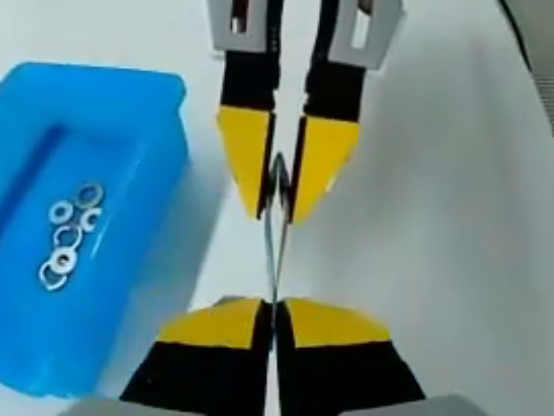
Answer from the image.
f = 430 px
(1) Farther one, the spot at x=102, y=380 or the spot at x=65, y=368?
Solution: That's the spot at x=102, y=380.
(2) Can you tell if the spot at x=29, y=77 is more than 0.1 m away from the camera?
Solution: Yes
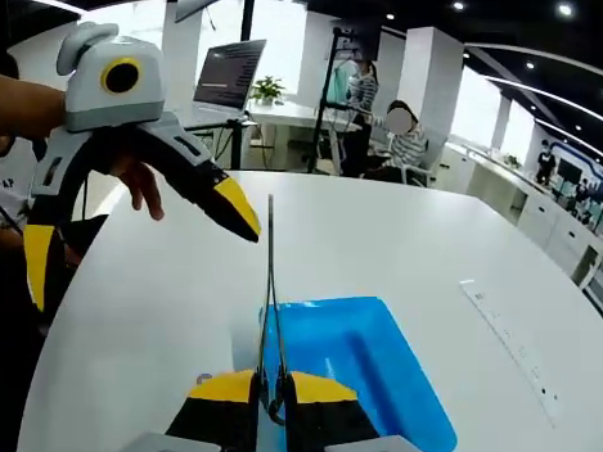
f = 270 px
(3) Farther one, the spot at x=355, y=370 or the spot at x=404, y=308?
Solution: That's the spot at x=404, y=308.
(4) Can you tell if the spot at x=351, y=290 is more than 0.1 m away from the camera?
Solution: Yes
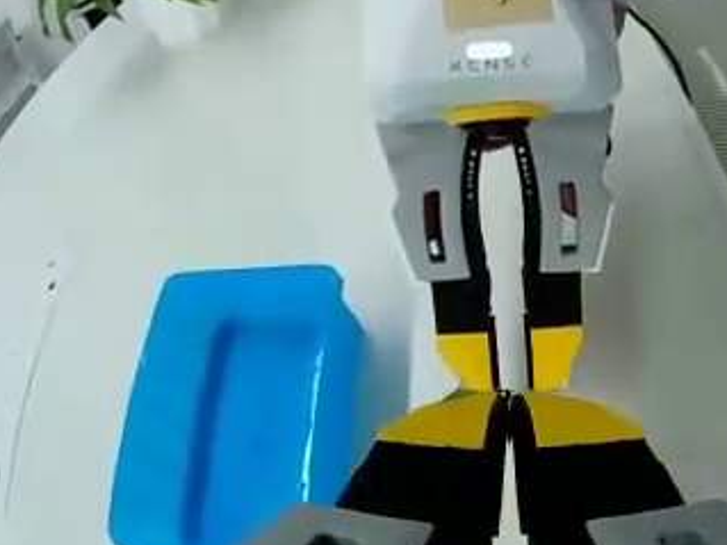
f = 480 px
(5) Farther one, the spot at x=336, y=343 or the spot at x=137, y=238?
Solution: That's the spot at x=137, y=238.
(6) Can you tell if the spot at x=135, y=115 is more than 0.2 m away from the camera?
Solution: Yes
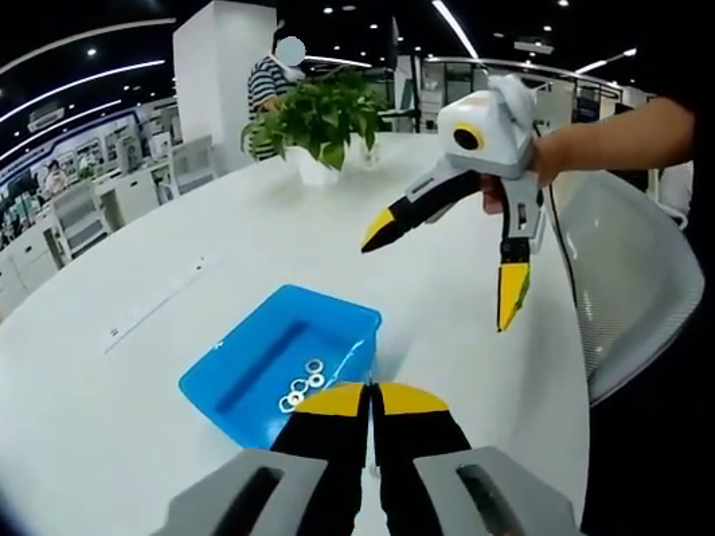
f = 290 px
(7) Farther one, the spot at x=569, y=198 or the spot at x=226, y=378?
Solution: That's the spot at x=569, y=198.
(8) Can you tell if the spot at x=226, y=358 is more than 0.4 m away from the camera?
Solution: No
